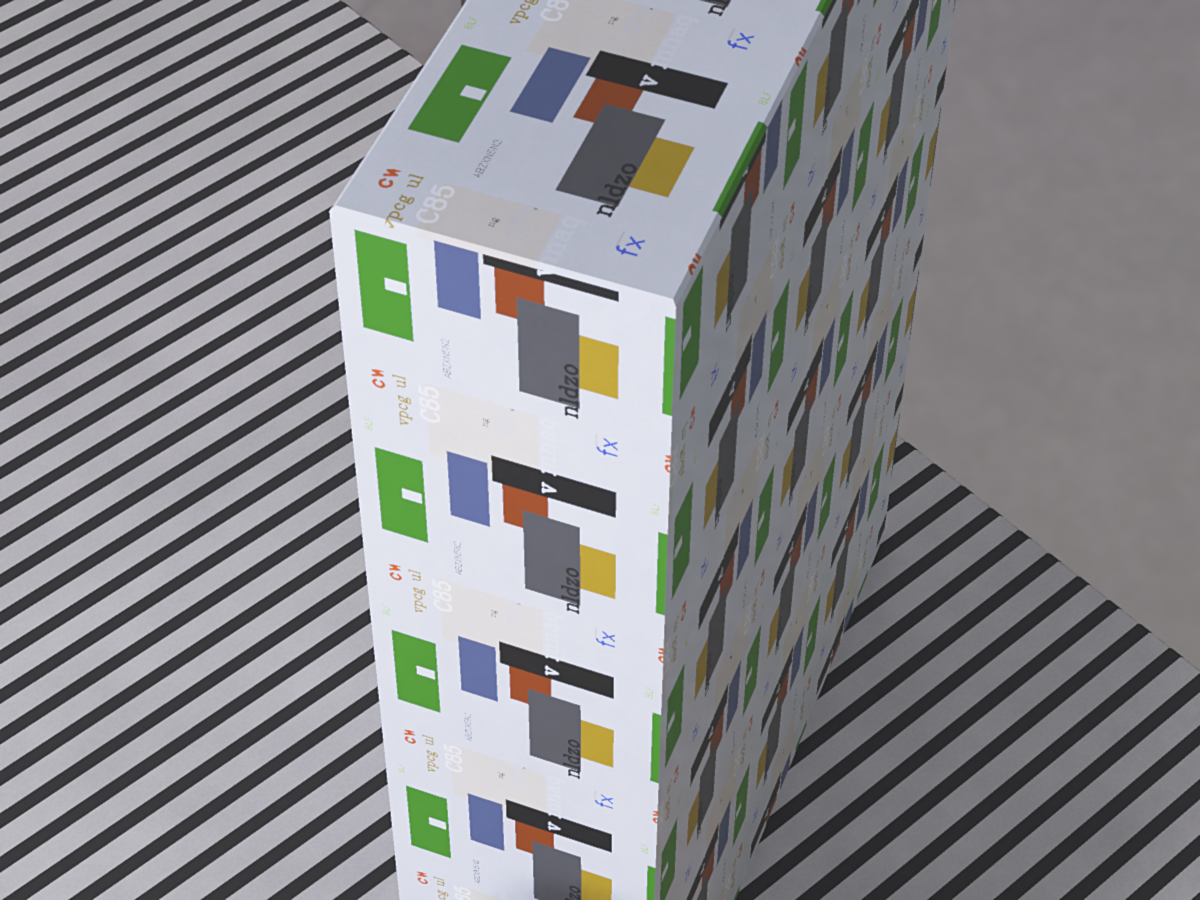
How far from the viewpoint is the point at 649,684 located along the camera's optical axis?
49.4 centimetres

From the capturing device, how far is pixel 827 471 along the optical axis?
611 millimetres

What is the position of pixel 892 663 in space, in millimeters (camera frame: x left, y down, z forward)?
(-79, 58, 714)

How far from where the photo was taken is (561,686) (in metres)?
0.505

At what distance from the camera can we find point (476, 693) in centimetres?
51.8

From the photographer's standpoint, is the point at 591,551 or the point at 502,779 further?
the point at 502,779

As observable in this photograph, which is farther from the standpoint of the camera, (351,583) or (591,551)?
(351,583)

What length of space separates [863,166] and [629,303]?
138 millimetres

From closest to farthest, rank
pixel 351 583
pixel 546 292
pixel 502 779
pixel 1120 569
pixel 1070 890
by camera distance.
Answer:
pixel 546 292 → pixel 502 779 → pixel 1070 890 → pixel 351 583 → pixel 1120 569

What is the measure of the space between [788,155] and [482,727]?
13.5 cm

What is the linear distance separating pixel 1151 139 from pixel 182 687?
1.271 m

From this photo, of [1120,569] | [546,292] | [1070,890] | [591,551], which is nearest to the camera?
[546,292]

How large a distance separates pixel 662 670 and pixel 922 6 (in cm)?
16.1

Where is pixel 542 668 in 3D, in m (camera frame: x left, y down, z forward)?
(0.011, 0.042, 0.503)

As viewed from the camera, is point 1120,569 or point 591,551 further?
point 1120,569

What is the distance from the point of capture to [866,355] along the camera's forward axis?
0.619 m

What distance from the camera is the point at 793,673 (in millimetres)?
650

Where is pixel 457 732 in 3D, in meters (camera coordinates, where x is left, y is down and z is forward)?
(0.029, 0.057, 0.531)

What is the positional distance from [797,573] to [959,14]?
1.381 m

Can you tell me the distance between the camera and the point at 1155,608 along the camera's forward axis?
5.160ft

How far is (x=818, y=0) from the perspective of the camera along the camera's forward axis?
0.464 metres

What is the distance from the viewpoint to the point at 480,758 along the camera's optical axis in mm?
535

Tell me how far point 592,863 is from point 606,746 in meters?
0.044
